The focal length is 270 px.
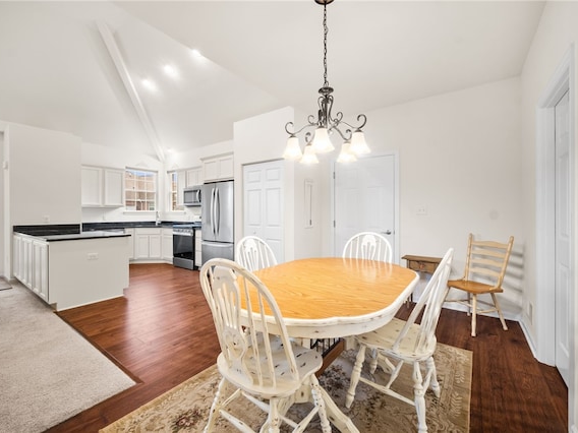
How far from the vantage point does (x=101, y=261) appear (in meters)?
3.38

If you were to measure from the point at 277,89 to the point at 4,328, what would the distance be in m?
3.84

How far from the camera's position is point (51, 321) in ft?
9.04

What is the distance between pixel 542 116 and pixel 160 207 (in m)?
7.08

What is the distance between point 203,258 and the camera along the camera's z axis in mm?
5136

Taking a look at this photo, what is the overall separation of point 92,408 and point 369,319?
5.67 ft

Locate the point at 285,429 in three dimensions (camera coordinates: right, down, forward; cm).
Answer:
(-2, 115, 146)

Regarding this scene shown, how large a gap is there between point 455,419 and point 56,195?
6.06 meters

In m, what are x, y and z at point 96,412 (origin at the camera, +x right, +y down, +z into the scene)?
(-1.13, 1.15, 1.54)

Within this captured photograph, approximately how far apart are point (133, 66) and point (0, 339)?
172 inches

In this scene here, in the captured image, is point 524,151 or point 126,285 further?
point 126,285

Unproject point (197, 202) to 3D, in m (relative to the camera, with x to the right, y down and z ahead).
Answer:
(-2.01, -0.30, 5.87)

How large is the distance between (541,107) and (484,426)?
2280 millimetres

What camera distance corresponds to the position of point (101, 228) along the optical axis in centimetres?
572

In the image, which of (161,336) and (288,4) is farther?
(161,336)

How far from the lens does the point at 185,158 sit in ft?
21.0

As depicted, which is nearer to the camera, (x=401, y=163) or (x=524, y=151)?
(x=524, y=151)

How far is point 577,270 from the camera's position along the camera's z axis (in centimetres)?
145

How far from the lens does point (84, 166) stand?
5450 mm

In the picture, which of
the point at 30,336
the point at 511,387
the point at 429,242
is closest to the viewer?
the point at 511,387

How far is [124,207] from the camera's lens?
20.6 feet

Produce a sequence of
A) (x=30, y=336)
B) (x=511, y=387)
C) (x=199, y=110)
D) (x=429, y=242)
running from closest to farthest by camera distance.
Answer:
(x=511, y=387) → (x=30, y=336) → (x=429, y=242) → (x=199, y=110)

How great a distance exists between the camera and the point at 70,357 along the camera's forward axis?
6.90ft
